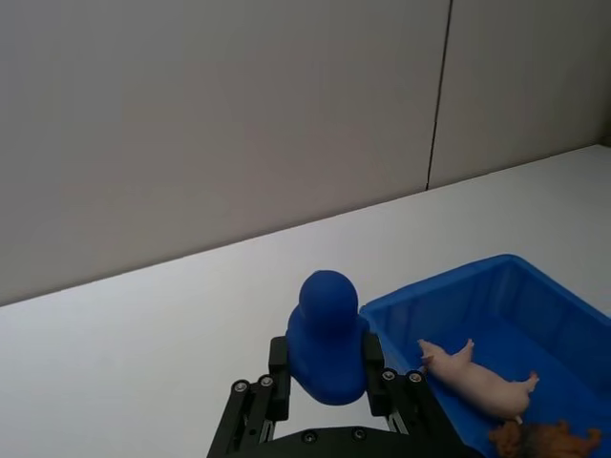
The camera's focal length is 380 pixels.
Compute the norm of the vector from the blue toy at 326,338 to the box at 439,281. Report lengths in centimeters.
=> That's roughly 20.2 centimeters.
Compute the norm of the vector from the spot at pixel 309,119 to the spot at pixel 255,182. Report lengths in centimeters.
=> That's roughly 10.9 centimeters.
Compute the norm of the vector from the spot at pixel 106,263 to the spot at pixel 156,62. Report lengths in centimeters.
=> That's roughly 24.8 centimeters.
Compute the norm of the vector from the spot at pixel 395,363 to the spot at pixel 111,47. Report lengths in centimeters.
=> That's roughly 38.3 centimeters.
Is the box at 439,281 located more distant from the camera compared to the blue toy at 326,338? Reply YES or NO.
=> YES.
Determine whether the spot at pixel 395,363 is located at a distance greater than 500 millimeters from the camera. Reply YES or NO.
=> NO.
